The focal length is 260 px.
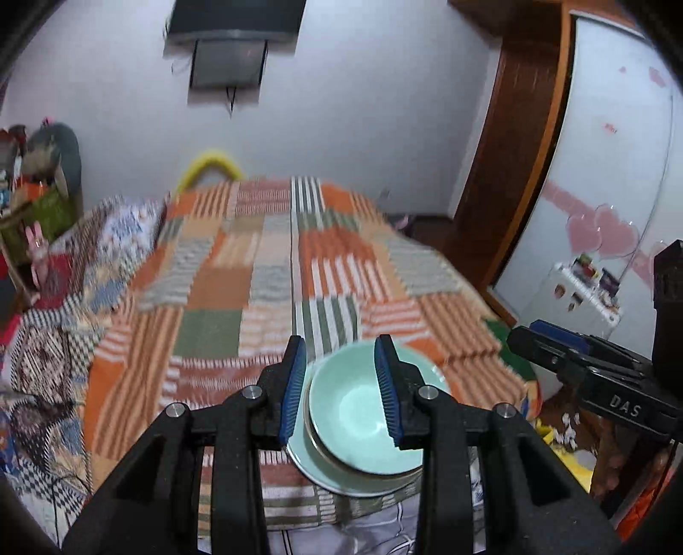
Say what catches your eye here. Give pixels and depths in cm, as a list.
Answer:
- patchwork bedspread (239,299): 43.0 cm
- round pale-green plate (341,480): 21.2 cm

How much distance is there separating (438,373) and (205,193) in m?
0.859

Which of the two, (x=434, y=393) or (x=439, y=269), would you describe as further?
(x=439, y=269)

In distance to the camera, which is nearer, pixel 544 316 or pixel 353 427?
pixel 353 427

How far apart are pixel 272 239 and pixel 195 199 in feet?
1.213

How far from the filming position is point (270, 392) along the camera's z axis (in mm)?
79

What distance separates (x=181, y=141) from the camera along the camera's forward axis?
3.735ft

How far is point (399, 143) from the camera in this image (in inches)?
69.37

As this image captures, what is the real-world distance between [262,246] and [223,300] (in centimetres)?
22.2

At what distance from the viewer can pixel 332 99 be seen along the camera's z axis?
1.367m

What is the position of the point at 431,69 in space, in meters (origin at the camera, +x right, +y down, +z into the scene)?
(0.670, -1.549, 1.428)

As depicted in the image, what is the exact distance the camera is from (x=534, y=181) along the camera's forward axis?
1039mm

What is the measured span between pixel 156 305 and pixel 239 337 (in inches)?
7.50

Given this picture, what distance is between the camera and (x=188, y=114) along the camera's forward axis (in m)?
1.061

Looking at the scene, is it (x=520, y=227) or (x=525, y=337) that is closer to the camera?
(x=525, y=337)

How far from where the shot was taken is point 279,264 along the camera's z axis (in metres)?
0.517

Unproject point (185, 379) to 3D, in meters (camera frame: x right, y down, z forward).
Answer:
(-0.218, 0.143, 0.296)

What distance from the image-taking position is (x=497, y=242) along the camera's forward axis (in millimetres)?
1927
